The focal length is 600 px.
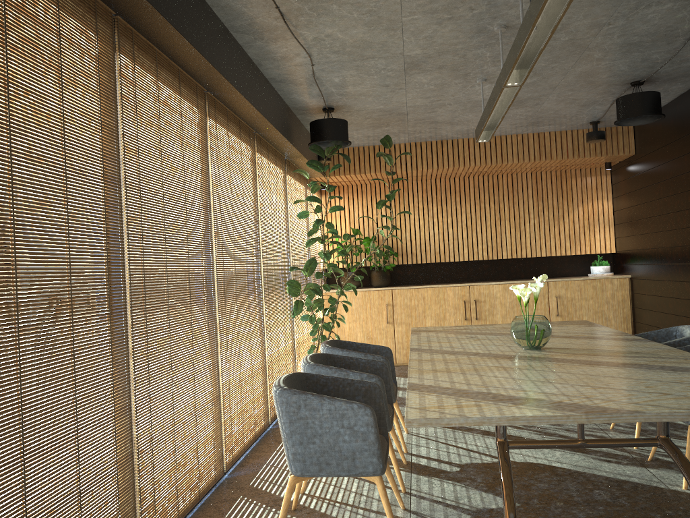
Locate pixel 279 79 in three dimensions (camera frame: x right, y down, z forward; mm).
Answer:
(-648, -1766, 5898)

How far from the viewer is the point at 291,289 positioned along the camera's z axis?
7410 millimetres

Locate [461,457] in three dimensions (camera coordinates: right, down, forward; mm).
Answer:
(958, 1626, 4895)

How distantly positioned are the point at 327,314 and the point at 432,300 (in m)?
2.02

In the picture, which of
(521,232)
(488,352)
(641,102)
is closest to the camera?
(488,352)

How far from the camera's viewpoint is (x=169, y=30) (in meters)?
3.57

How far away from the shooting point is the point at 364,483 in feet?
14.5

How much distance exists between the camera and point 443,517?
3747mm

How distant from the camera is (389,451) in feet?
14.1

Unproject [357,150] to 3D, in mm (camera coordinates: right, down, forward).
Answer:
(194, -1691, 9283)

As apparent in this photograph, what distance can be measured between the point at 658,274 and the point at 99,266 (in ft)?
24.9

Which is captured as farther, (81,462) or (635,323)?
(635,323)

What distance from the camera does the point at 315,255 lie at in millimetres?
9527

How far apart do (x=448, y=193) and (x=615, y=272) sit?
307 cm

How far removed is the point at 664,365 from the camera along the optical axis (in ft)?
11.4

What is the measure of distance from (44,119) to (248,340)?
10.8ft

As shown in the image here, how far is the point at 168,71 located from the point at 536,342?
10.4 feet

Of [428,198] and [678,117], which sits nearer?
[678,117]

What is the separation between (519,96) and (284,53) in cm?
312

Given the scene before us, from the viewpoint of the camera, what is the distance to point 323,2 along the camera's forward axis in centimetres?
426

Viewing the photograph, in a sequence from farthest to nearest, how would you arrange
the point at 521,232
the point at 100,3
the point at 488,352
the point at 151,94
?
the point at 521,232 > the point at 488,352 > the point at 151,94 > the point at 100,3

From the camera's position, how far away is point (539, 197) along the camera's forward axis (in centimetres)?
1006

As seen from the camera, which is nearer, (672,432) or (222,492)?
(222,492)
